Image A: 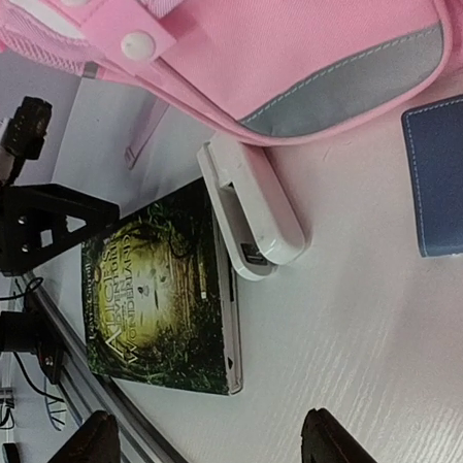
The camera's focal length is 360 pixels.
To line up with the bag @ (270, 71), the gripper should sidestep right.
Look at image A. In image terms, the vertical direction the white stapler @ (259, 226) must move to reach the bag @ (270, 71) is up.
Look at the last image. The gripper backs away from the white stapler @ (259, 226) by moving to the left.
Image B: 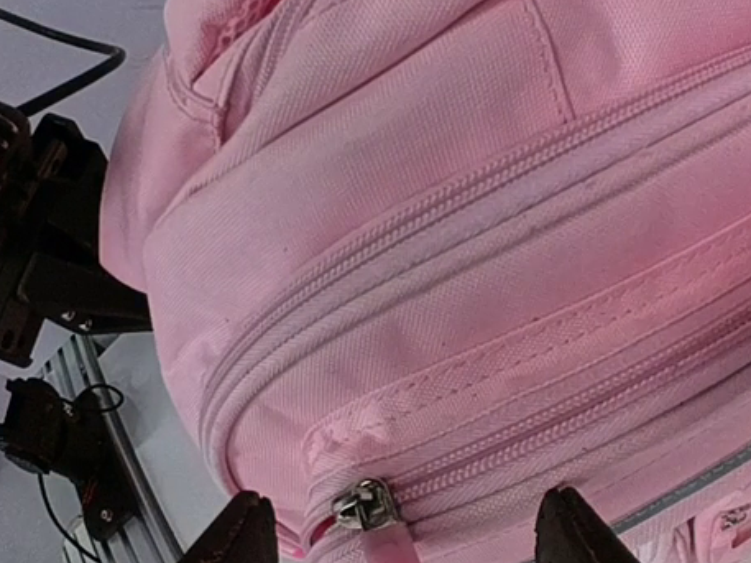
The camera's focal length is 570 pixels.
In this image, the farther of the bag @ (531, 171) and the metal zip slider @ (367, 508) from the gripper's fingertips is the bag.
